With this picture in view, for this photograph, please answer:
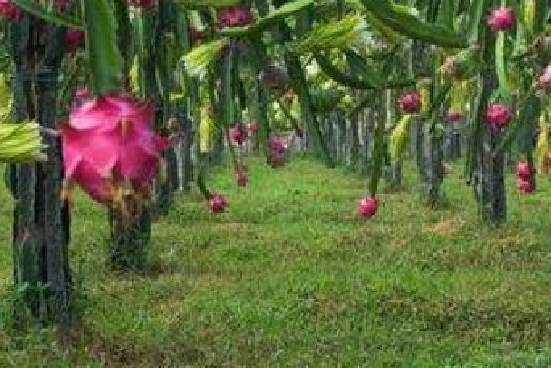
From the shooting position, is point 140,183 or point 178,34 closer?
point 140,183

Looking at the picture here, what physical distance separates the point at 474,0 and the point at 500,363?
1.91 meters

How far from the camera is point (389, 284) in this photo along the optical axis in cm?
581

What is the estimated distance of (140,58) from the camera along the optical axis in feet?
9.37

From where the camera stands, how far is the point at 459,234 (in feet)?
26.4

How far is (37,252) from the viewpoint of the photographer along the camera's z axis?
14.0ft

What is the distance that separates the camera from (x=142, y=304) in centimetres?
550

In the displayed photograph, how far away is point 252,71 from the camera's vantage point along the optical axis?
114 inches

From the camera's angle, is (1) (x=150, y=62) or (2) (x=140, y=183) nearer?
(2) (x=140, y=183)

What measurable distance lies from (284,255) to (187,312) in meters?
2.05

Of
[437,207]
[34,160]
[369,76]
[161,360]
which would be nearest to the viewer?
[34,160]

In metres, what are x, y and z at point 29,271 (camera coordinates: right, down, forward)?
(-0.86, 0.31, 4.31)

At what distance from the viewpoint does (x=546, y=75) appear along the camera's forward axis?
2.45m

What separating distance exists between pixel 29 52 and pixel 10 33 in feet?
0.31

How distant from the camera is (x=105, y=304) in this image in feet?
17.9

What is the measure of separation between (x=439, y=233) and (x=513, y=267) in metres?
1.69

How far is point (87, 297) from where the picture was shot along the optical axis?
5.13 m

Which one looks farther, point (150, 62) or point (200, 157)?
point (200, 157)

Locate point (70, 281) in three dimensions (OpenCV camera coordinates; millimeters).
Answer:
(-743, 352, 4437)

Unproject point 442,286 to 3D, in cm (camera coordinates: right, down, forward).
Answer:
(81, 50, 584)

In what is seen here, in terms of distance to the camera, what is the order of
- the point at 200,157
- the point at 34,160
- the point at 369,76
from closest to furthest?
the point at 34,160 → the point at 369,76 → the point at 200,157

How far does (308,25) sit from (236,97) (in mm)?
448

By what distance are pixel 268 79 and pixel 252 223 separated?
6684 millimetres
